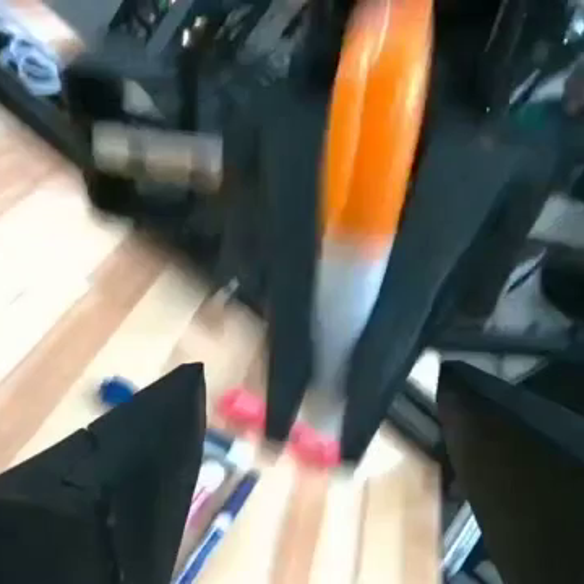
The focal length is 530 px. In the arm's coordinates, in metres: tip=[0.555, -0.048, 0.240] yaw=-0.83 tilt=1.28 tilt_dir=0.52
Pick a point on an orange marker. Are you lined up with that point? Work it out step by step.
Orange marker: at (373, 132)
Where the gripper would land, going straight down: (327, 388)
Gap right in the image: about -0.025 m (measured in the arm's xy plane; from this camera angle, the point appears right of the landing spot)
Gap up in the image: about 0.011 m
Image right, in the arm's axes = (cos(yaw), sin(yaw)) = (cos(-0.83), sin(-0.83)) = (0.675, -0.738)
Image up, in the arm's axes = (-sin(yaw), cos(yaw)) = (0.738, 0.675)
Move = gap right * image right + gap up * image up = -0.025 * (0.675, -0.738) + 0.011 * (0.738, 0.675) = (-0.009, 0.026) m
New position = tip + move = (0.555, -0.048) + (-0.009, 0.026) = (0.546, -0.022) m
Length of the move = sqrt((-0.009)^2 + 0.026^2) = 0.028 m
Lined up (within 0.02 m)? 0.028 >= 0.02, so no
